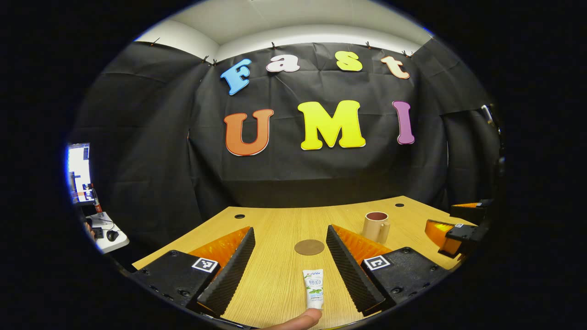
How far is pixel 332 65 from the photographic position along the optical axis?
2.398ft

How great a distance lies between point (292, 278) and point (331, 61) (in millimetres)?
1261

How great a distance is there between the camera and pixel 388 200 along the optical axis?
698mm

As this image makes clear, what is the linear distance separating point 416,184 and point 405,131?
39.1cm

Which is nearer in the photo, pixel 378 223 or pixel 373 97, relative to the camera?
pixel 378 223

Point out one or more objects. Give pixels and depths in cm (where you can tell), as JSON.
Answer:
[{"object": "beige cup", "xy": [376, 226], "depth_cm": 33.3}, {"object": "white toothpaste tube", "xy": [314, 288]}, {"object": "round brown coaster", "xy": [309, 247], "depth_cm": 38.8}, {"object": "monitor", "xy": [79, 173]}]

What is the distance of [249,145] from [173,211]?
62.7 cm

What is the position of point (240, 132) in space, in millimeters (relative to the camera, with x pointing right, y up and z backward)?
(-289, 231, -779)

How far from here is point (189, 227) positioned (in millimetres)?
647

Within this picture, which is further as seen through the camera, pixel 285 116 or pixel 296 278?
pixel 285 116

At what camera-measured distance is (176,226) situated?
57.6 cm

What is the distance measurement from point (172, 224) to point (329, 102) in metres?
1.182

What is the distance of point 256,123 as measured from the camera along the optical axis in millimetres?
778

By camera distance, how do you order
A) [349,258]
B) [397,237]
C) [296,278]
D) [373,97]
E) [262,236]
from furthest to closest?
[373,97]
[262,236]
[397,237]
[296,278]
[349,258]

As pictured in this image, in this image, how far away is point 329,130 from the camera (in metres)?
0.739

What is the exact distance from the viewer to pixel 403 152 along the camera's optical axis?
68.8cm

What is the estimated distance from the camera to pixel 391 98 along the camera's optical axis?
2.151 feet

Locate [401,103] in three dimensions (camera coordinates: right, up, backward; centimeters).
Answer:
(68.1, 45.8, -63.1)
